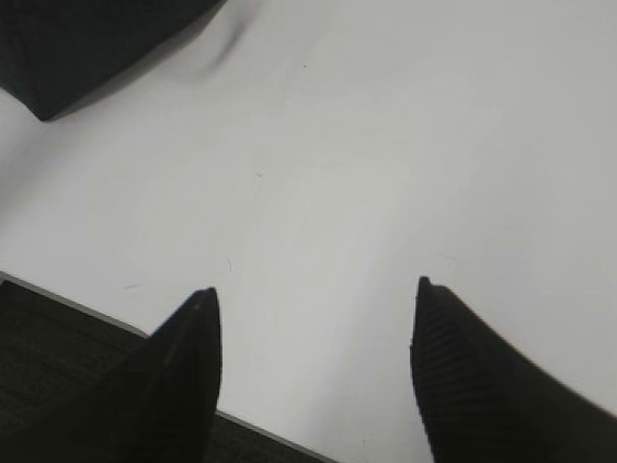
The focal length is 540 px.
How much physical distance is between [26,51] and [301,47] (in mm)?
230

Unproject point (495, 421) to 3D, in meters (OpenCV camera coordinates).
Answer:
(0.026, 0.026, 0.076)

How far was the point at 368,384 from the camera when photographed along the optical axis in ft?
1.091

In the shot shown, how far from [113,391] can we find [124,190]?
353mm

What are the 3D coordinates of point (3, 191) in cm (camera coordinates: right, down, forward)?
(-22.6, -3.0, 40.9)

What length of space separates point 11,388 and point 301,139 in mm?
1055

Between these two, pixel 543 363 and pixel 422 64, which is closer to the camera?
pixel 543 363

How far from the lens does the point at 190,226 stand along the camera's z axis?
1.295ft

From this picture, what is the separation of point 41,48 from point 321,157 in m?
0.212

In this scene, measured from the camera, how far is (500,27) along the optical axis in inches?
20.17

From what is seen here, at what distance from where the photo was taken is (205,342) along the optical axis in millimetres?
105

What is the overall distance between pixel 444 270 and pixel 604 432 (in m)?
0.309

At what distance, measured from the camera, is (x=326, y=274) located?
1.224 ft

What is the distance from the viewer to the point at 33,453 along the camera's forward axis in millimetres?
66

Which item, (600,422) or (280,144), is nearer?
(600,422)

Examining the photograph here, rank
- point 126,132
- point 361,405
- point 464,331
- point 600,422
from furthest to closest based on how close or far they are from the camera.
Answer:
1. point 126,132
2. point 361,405
3. point 464,331
4. point 600,422

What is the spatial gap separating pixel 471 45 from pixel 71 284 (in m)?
0.399

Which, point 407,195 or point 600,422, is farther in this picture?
point 407,195

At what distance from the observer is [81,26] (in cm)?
38.8

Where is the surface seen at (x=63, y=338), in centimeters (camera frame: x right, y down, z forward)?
(-54.9, 23.8, 124.0)

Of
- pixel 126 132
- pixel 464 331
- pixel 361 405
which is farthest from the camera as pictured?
pixel 126 132

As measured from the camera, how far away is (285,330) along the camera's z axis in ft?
1.155

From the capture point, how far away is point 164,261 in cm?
37.9
